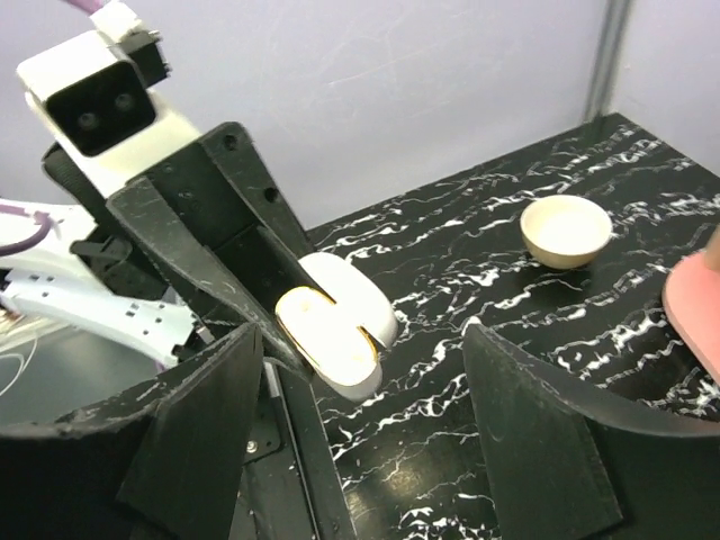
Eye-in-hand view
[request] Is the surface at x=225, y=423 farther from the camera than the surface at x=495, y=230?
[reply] no
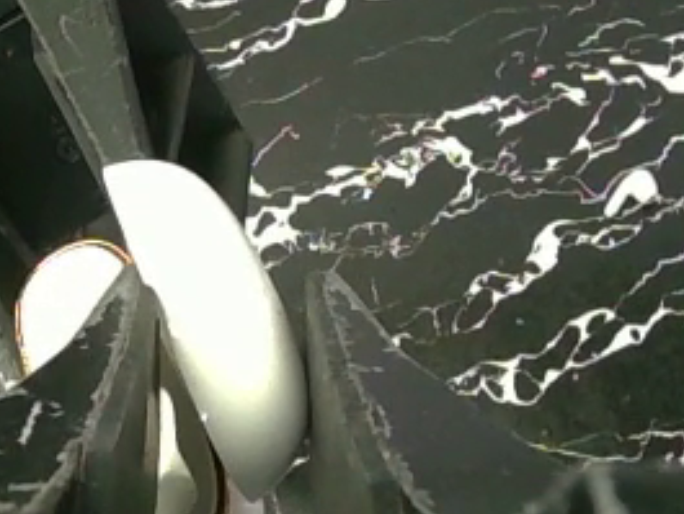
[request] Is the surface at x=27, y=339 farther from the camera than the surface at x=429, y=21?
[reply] no
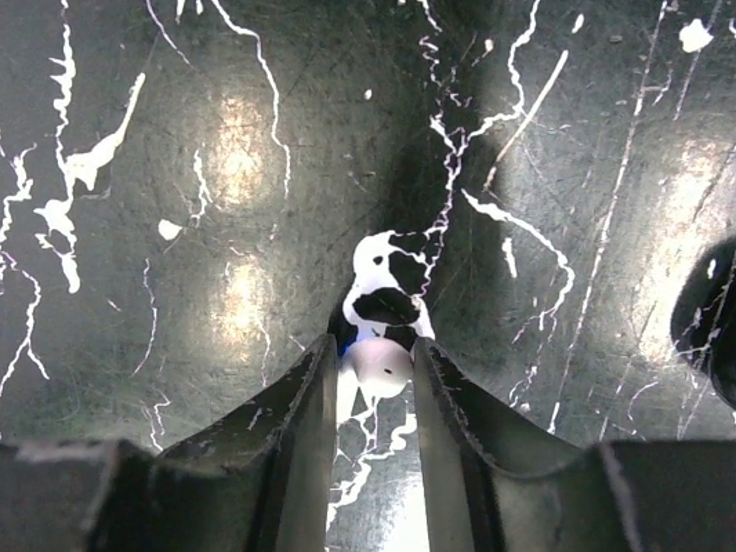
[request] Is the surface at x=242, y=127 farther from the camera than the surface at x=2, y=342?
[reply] no
